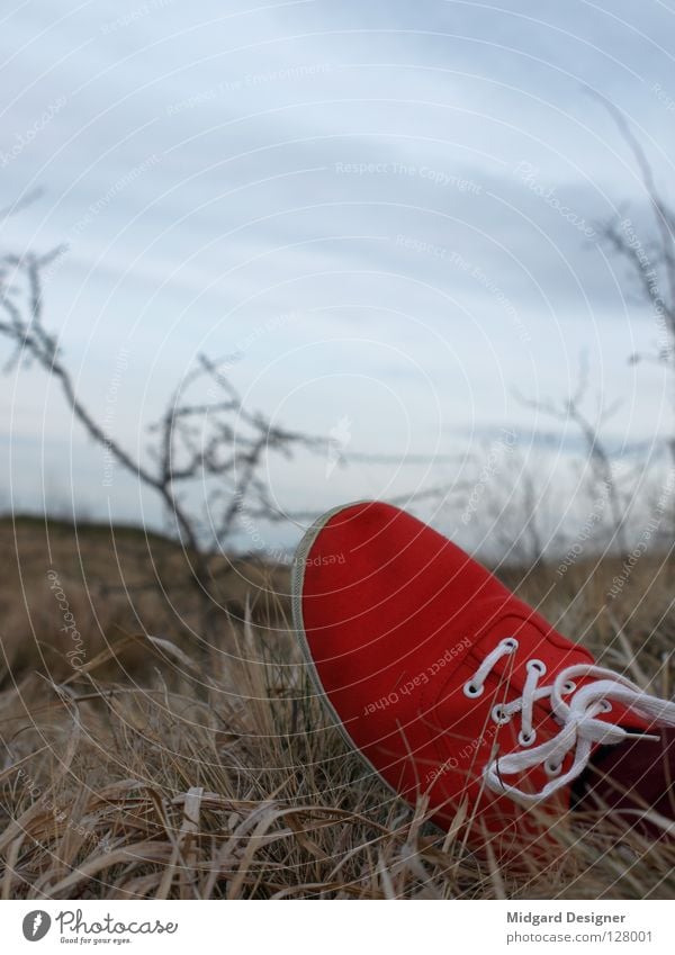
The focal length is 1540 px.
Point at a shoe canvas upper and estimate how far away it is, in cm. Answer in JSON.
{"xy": [424, 658], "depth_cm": 65.5}
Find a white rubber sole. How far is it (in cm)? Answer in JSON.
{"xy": [302, 636], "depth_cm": 65.2}
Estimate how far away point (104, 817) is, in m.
0.592
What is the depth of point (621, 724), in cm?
63.4
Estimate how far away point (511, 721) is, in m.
0.639
